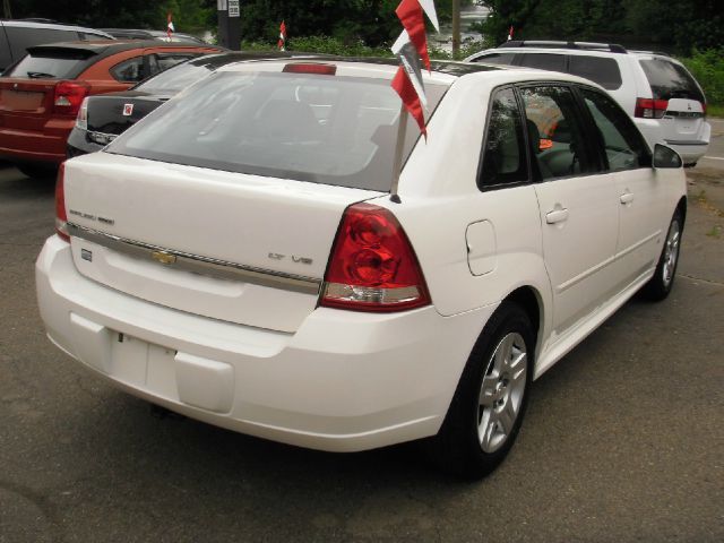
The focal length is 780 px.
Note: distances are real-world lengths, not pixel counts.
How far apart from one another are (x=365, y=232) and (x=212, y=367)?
68 cm

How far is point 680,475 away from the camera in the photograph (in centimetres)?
322

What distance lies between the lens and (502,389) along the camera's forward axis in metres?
3.17

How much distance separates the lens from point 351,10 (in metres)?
33.4

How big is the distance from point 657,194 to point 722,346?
1.01 m

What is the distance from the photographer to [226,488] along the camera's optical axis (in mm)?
2990

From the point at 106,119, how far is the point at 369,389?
5503 mm

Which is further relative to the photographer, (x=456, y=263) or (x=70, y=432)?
(x=70, y=432)

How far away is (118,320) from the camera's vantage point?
282 centimetres

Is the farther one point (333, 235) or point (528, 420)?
point (528, 420)

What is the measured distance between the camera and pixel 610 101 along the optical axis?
4531mm

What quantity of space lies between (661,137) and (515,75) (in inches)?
264

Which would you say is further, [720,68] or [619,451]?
[720,68]

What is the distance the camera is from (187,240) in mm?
2721

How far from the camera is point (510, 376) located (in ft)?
10.5

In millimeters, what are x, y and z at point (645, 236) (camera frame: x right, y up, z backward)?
(1714, 209, -4727)

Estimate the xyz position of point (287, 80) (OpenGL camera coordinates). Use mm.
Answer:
(-315, 809, -3318)

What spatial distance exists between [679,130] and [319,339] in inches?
333

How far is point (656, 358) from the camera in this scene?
4539 millimetres

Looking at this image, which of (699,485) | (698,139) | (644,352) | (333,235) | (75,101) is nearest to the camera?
(333,235)

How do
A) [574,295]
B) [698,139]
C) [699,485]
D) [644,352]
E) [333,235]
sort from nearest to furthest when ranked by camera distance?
[333,235] < [699,485] < [574,295] < [644,352] < [698,139]

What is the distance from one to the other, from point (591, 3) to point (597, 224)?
197ft

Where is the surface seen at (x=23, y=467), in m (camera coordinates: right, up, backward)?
(-1.33, -0.77, -3.07)
